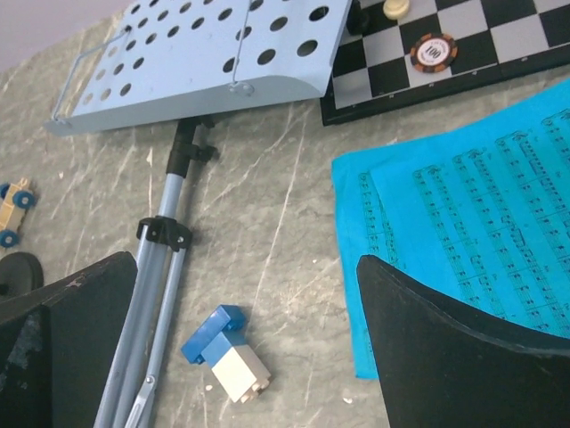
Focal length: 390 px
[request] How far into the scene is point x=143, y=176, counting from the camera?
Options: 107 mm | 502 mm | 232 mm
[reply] 502 mm
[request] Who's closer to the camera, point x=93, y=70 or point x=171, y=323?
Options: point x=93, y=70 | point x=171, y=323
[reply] point x=171, y=323
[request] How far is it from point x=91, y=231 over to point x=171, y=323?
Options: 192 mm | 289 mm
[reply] 192 mm
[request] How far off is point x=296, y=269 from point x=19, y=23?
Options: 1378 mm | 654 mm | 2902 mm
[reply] 654 mm
